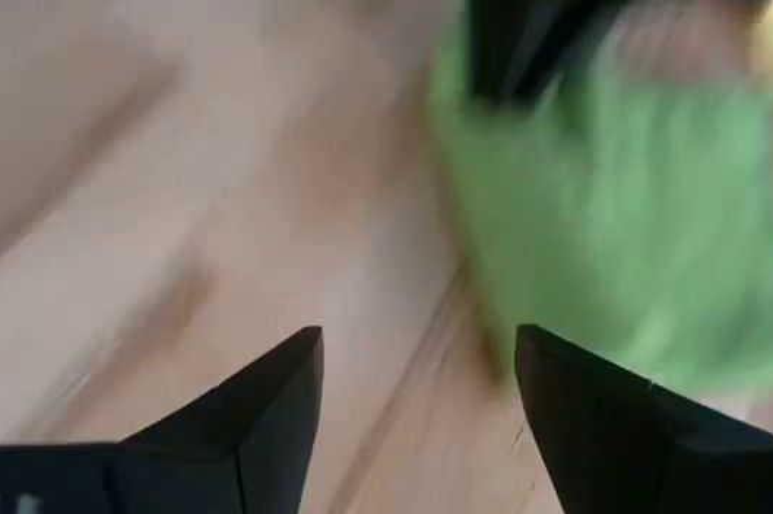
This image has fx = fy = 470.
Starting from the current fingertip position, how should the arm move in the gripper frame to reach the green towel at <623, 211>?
0.099 m right, 0.006 m up and 0.104 m forward to reach the green towel at <623, 211>.
